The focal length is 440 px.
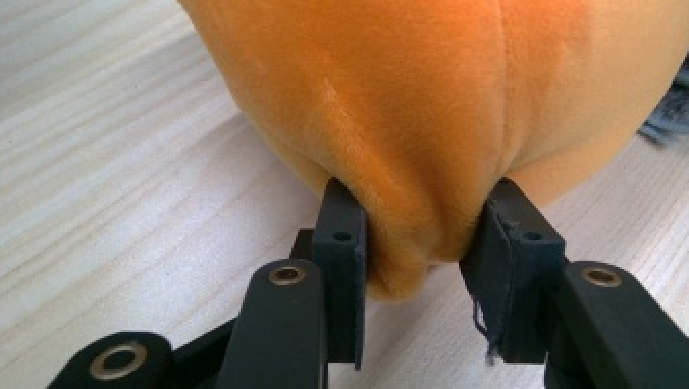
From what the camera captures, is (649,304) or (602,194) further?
(602,194)

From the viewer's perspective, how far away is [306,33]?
75 millimetres

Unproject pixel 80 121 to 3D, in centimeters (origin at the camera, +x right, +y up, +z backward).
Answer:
(-8.7, 2.4, -15.3)

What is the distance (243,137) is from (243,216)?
0.030 m

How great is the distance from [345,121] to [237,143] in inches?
3.15

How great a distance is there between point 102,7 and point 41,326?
12.6 cm

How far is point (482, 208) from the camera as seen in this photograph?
0.086 m

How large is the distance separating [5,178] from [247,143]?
72 millimetres

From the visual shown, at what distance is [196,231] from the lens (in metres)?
0.135

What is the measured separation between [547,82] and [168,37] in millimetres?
145

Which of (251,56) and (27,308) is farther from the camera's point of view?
(27,308)

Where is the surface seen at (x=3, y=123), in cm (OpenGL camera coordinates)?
(-11.0, 2.3, -15.1)

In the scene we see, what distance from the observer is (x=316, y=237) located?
7.6 cm

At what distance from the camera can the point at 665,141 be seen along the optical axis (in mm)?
162

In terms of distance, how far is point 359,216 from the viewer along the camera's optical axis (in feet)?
0.271

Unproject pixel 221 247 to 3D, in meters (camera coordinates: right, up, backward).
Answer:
(-0.036, -0.015, -0.133)

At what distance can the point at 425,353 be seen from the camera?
121 millimetres

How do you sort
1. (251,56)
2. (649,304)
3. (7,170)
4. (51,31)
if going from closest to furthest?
1. (649,304)
2. (251,56)
3. (7,170)
4. (51,31)

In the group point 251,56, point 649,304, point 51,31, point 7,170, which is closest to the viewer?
point 649,304

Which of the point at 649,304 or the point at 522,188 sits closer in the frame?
the point at 649,304

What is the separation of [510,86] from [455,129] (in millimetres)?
21

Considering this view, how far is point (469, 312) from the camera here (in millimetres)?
126

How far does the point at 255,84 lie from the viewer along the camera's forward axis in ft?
0.282
